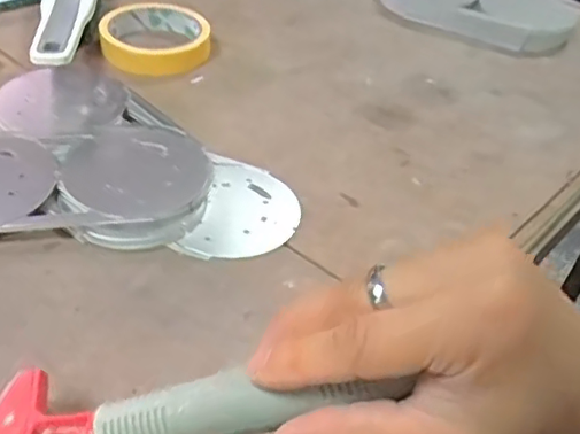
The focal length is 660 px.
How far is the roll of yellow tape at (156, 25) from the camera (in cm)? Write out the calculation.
Edge pixels: (99, 38), (211, 38)
Actual size: about 10.1 cm
Size in the image = 211 - 99 = 112 px
Distance = focal length * actual size / size in the image = 660 * 10.1 / 112 = 59.5 cm
